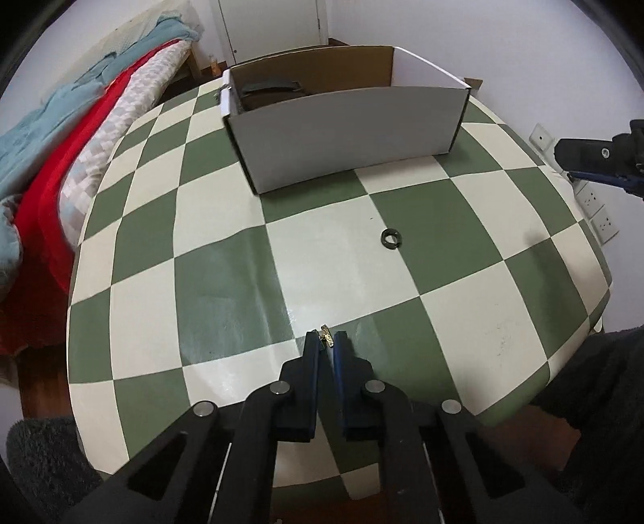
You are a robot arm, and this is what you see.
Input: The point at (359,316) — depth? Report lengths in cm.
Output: approximately 13.5 cm
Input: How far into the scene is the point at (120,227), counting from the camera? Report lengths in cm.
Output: approximately 18.1 cm
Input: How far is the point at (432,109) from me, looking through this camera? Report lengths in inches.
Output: approximately 5.5 in
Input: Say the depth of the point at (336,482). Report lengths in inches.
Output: approximately 3.8 in
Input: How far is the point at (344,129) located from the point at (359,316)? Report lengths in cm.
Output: approximately 12.0 cm
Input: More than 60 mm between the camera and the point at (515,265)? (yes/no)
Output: yes
